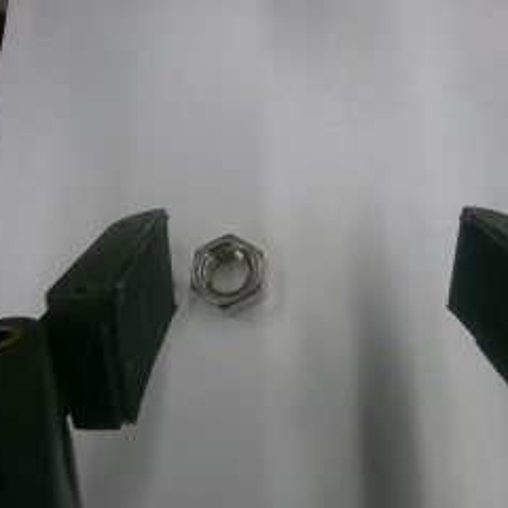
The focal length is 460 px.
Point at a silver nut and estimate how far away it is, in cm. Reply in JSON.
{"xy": [227, 248], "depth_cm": 13.7}
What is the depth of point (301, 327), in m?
0.14
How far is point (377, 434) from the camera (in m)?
0.13
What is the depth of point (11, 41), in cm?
18.0
